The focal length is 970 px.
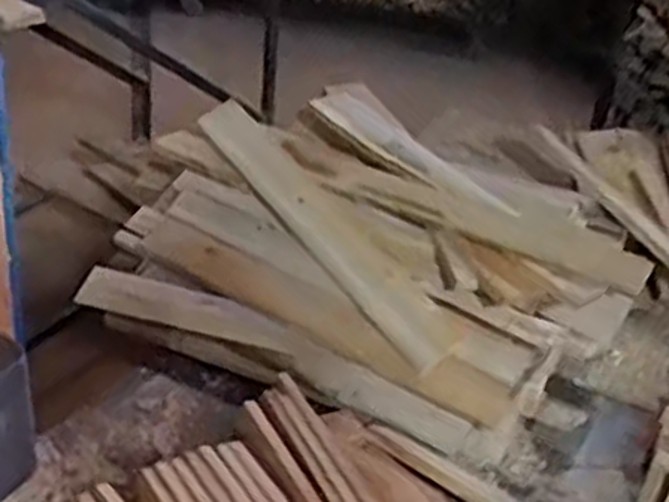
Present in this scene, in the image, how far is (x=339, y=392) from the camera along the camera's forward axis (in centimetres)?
108.6

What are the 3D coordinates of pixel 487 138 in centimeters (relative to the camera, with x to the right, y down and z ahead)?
(25.3, -18.7, 161.0)

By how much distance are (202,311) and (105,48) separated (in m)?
1.284

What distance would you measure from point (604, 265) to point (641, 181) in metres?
0.453

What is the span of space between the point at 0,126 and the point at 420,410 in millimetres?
520

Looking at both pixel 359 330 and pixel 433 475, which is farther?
pixel 359 330

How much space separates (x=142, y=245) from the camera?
1220 millimetres

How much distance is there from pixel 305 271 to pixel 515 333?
0.256 meters

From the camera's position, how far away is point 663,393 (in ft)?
3.850

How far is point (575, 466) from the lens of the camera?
1055mm

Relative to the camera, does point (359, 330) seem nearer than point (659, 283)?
Yes

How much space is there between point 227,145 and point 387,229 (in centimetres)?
25.5

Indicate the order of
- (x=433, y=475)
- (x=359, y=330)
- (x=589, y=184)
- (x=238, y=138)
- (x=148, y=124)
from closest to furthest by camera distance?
(x=433, y=475) < (x=359, y=330) < (x=238, y=138) < (x=589, y=184) < (x=148, y=124)

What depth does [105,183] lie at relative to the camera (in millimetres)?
2216

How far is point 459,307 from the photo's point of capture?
1098 millimetres

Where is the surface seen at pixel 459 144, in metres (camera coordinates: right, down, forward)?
(0.213, -0.183, 1.665)

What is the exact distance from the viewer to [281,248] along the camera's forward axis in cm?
119.0

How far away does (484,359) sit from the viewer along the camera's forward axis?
1.051 metres

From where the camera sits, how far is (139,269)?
1227 millimetres

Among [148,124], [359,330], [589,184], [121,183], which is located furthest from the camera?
[148,124]

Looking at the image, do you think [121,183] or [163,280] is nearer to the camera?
[163,280]

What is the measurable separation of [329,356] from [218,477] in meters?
0.240

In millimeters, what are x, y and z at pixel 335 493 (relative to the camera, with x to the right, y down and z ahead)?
(0, 226, 914)
